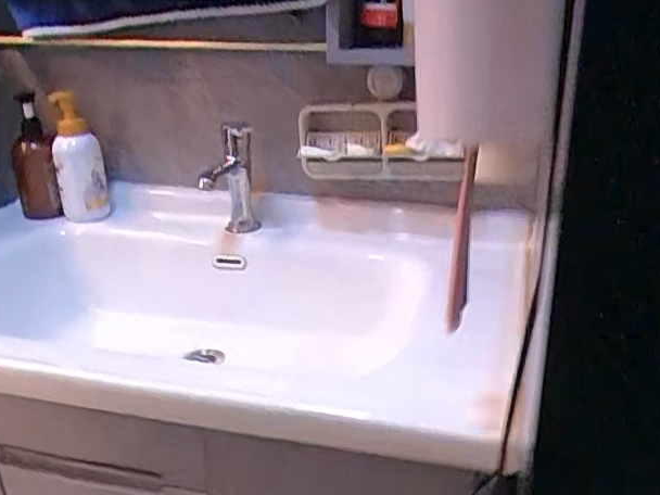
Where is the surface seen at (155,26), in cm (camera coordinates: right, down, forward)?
(-39.5, -50.3, 150.4)

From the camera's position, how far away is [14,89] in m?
1.100

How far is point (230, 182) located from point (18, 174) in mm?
395

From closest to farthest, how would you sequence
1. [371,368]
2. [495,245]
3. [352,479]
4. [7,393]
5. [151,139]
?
[352,479] → [7,393] → [495,245] → [371,368] → [151,139]

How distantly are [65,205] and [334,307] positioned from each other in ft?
1.606

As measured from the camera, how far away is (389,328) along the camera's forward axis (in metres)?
1.037

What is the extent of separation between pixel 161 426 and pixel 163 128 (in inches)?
26.08

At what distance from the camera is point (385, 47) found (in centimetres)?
98.1

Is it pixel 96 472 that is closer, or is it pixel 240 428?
pixel 240 428

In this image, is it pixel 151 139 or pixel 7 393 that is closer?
pixel 7 393

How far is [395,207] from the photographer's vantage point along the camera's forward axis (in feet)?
3.374

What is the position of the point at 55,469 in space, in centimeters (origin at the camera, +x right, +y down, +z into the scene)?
(-31.7, 25.7, 77.1)

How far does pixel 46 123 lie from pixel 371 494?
32.51 inches

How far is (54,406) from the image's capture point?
72.3 cm

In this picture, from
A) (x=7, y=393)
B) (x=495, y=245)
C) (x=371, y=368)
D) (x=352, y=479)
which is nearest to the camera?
(x=352, y=479)

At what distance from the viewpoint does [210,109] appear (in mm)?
1095

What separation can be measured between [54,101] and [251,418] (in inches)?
27.94

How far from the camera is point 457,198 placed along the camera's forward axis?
0.969 metres

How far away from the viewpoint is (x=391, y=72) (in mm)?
949

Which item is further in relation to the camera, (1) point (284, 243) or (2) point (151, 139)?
(2) point (151, 139)

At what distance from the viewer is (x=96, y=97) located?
4.292ft

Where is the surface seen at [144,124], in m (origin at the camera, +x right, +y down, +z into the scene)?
(-0.341, -0.227, 1.221)

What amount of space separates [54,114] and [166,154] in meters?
0.191
